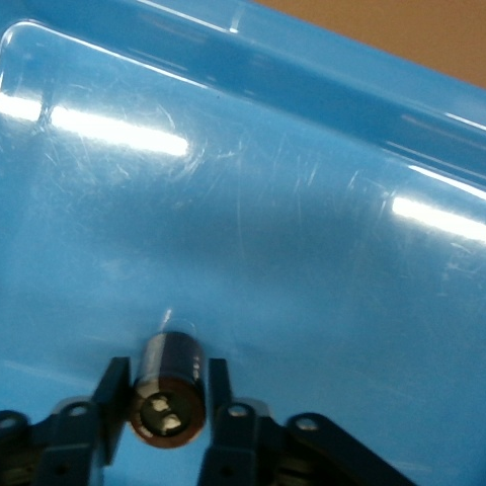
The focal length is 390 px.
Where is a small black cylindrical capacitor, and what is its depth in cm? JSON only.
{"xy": [167, 407], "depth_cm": 14.3}
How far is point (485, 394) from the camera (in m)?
0.18
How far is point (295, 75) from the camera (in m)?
0.14
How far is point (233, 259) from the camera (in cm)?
17.6
